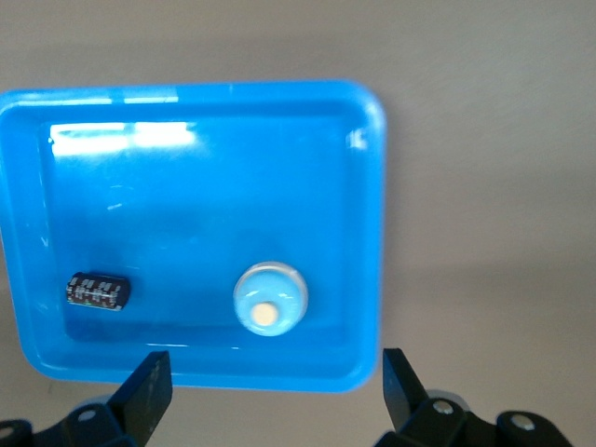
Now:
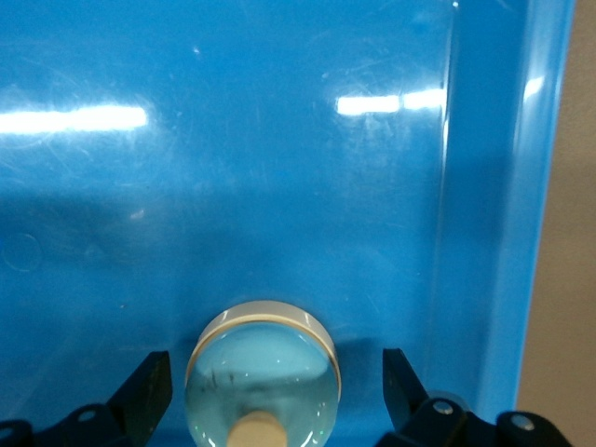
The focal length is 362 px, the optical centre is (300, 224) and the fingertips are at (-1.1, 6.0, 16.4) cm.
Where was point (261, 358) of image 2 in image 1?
[268, 283]
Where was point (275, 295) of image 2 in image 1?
[277, 259]
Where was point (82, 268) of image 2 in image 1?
[186, 244]
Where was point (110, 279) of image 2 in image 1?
[199, 249]
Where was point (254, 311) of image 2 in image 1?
[266, 265]
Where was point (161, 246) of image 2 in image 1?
[223, 234]
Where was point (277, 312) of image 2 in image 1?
[277, 266]
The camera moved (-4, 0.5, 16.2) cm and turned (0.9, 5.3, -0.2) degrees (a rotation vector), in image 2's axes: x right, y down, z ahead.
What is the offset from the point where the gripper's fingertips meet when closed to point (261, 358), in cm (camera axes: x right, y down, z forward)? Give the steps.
Same point in image 1: (268, 283)
Lens distortion: small
With the camera's turn undone = (268, 283) rotated by (-0.9, -5.3, 0.2) degrees = (234, 289)
Disparity in y = 289 - 358 = -69 px
Pixels from centre = 289 - 224 = 65 px
Depth = (focal length * move down - pixels from centre * move ahead) / disparity = (362 * 0.5 - 65 * 16.2) / (-69) = (181 - 1053) / (-69) = -872 / (-69) = 12.6 cm
Right of the camera = (x - centre x) * depth / focal length = (261 - 300) * 12.6 / 362 = -1.4 cm
Down from the camera = (y - centre y) * depth / focal length = (358 - 224) * 12.6 / 362 = 4.7 cm
From the fingertips = (right, down, depth) - fingertips = (-1.4, 4.7, 12.6) - (-1.1, 6.0, 16.4) = (-0.3, -1.3, -3.8) cm
Between the fingers? maybe
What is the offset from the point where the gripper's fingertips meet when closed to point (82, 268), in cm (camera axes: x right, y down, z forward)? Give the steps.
Same point in image 1: (186, 244)
Lens distortion: small
With the camera's turn undone = (186, 244) rotated by (-0.9, -5.3, 0.2) degrees = (148, 250)
Disparity in x = 148 - 82 = 66 px
Pixels from centre = 148 - 300 = -152 px
Depth = (focal length * move right - pixels from centre * move ahead) / disparity = (362 * (-4) - (-152) * 16.2) / 66 = (-1448 - (-2462.4)) / 66 = 1014.4 / 66 = 15.4 cm
Right of the camera = (x - centre x) * depth / focal length = (82 - 300) * 15.4 / 362 = -9.3 cm
Down from the camera = (y - centre y) * depth / focal length = (268 - 224) * 15.4 / 362 = 1.9 cm
From the fingertips = (right, down, depth) - fingertips = (-9.3, 1.9, 15.4) - (-1.1, 6.0, 16.4) = (-8.2, -4.1, -1.0) cm
Between the fingers? no
